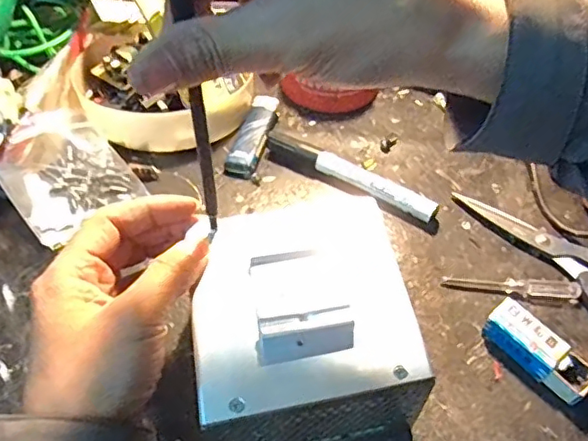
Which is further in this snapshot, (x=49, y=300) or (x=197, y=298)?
(x=197, y=298)

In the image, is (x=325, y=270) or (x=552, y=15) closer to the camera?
(x=552, y=15)

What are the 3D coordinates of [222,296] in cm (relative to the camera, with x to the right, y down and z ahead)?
(-3.5, 3.7, 28.6)

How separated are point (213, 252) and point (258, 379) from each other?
0.237ft

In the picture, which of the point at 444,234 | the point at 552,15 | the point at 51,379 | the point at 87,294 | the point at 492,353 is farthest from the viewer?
the point at 444,234

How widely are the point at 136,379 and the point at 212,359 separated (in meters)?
0.036

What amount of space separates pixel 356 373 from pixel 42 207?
245 mm

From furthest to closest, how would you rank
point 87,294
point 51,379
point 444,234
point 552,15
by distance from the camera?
point 444,234
point 87,294
point 51,379
point 552,15

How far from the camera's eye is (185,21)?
8.07 inches

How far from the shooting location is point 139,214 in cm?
29.5

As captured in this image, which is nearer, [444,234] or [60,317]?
[60,317]

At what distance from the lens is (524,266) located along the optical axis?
1.280 feet

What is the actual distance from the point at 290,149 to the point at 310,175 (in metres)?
0.027

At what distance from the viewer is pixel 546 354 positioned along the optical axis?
0.329m

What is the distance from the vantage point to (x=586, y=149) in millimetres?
223

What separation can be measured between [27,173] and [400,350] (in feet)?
0.909

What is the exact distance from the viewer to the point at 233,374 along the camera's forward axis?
0.860 ft

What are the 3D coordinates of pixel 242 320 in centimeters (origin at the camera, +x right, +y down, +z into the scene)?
(-2.4, 4.8, 27.8)

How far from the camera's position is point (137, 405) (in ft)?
0.800

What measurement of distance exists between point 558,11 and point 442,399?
0.225 m

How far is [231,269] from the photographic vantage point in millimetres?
294

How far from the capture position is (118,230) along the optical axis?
29.2cm

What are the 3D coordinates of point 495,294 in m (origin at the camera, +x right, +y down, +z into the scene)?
(0.135, 0.049, 0.372)
